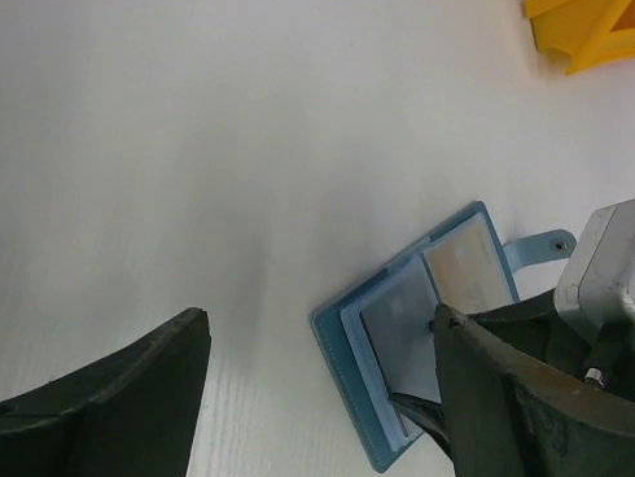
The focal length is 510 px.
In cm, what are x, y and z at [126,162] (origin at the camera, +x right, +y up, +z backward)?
(-8.2, 3.2, -21.7)

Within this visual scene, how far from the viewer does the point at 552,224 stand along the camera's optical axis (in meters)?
0.395

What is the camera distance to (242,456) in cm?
23.7

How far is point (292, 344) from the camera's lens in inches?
10.10

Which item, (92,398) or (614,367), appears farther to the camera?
(614,367)

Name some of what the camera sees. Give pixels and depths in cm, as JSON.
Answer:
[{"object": "holder", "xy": [368, 358], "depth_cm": 27.6}, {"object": "yellow bin", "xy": [588, 1], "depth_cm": 35.1}]

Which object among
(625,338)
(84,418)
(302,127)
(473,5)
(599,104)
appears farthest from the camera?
(599,104)

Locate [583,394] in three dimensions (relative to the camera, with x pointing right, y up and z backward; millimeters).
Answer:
(44, -26, -83)

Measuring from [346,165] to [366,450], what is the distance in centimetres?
15.9

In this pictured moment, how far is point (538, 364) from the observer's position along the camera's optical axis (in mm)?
99

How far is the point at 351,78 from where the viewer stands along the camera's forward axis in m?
0.290

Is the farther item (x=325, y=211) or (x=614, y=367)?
(x=325, y=211)

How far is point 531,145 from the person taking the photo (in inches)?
15.17

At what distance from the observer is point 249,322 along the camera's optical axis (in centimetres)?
24.4

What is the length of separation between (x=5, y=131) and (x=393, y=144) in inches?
7.85

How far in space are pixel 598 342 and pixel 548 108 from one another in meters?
0.315

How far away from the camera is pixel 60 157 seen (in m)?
0.202
